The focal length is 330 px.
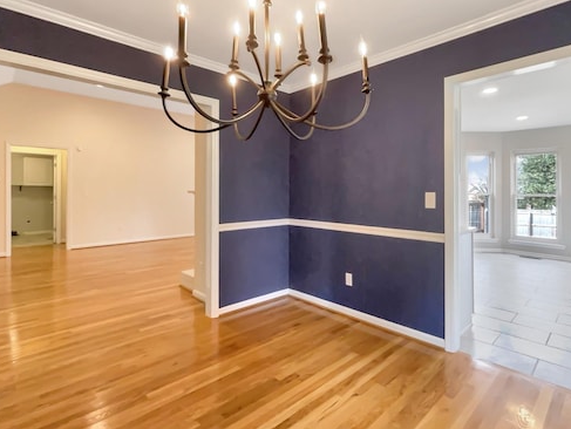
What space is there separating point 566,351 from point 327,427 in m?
2.12

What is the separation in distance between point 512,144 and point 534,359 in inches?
221

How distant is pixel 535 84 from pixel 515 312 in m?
2.70

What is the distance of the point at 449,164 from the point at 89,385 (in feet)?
9.75

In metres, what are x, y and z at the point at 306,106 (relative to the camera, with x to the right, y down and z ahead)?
(0.26, -1.23, 3.67)

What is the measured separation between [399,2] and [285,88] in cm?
189

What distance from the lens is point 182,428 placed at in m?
1.85

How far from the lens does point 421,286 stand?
2716 millimetres

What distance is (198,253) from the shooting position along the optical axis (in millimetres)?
3893

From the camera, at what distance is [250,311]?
3519mm

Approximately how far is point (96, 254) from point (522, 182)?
8.59m

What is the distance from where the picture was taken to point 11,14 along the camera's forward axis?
228 centimetres

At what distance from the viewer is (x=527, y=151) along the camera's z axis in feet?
20.6

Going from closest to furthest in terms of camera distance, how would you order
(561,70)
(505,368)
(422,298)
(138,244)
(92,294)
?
(505,368)
(422,298)
(561,70)
(92,294)
(138,244)

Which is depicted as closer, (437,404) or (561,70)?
(437,404)

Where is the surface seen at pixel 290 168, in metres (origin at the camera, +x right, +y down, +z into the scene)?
(0.08, -0.56, 3.92)

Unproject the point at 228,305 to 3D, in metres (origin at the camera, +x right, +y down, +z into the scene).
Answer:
(-0.57, 0.94, 3.49)

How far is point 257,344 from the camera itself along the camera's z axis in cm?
279

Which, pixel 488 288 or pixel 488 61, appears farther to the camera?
pixel 488 288

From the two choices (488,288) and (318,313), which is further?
(488,288)

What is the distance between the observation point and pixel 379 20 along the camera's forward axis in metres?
2.31

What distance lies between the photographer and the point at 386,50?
2784 millimetres

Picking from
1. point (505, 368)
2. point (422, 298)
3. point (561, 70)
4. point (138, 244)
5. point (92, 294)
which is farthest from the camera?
point (138, 244)
